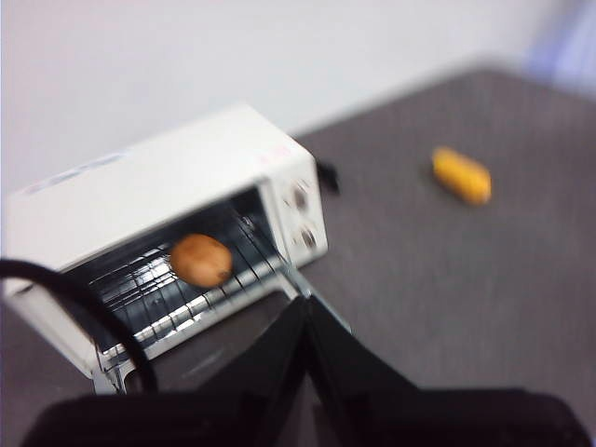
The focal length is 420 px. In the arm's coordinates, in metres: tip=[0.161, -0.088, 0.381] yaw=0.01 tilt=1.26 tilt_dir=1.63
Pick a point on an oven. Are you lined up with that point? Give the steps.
Oven: pixel (185, 185)
Spot straight below the gripper: below the image
Offset right in the image ≈ -0.170 m
Offset up in the image ≈ 0.349 m
Image right, in the arm's axes = (cos(yaw), sin(yaw)) = (cos(0.01), sin(0.01)) = (1.000, 0.010)
Image up, in the arm's axes = (-sin(yaw), cos(yaw)) = (-0.010, 1.000)
Move = offset right × image right + offset up × image up = -0.170 × (1.000, 0.010) + 0.349 × (-0.010, 1.000) = (-0.173, 0.347) m
New position = tip + move = (0.161, -0.088) + (-0.173, 0.347) = (-0.012, 0.259) m
Distance to move = √((-0.173)² + 0.347²) = 0.388 m
Lined up (within 0.02 m)? 0.388 ≥ 0.02, so no
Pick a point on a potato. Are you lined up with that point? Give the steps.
Potato: pixel (201, 261)
Spot straight below the gripper: below the image
Offset right in the image ≈ -0.165 m
Offset up in the image ≈ 0.300 m
Image right, in the arm's axes = (cos(yaw), sin(yaw)) = (cos(0.01), sin(0.01)) = (1.000, 0.010)
Image up, in the arm's axes = (-sin(yaw), cos(yaw)) = (-0.010, 1.000)
Move = offset right × image right + offset up × image up = -0.165 × (1.000, 0.010) + 0.300 × (-0.010, 1.000) = (-0.168, 0.298) m
New position = tip + move = (0.161, -0.088) + (-0.168, 0.298) = (-0.007, 0.210) m
Distance to move = √((-0.168)² + 0.298²) = 0.342 m
Lined up (within 0.02 m)? 0.342 ≥ 0.02, so no
